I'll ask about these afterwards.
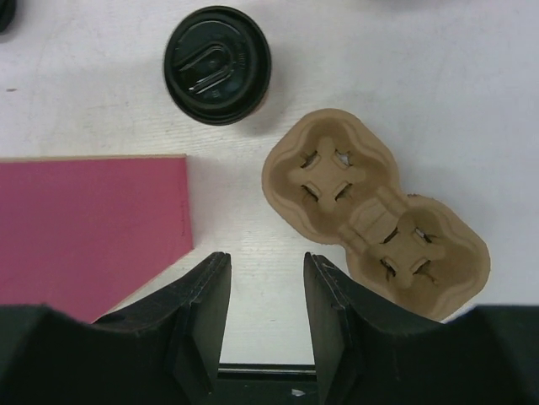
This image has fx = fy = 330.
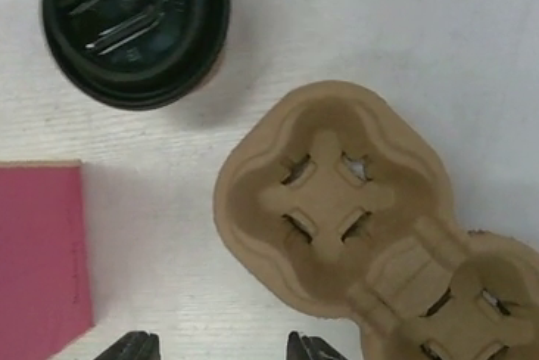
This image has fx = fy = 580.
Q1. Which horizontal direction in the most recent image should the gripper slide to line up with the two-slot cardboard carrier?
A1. right

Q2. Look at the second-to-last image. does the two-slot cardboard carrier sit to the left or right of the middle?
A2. right

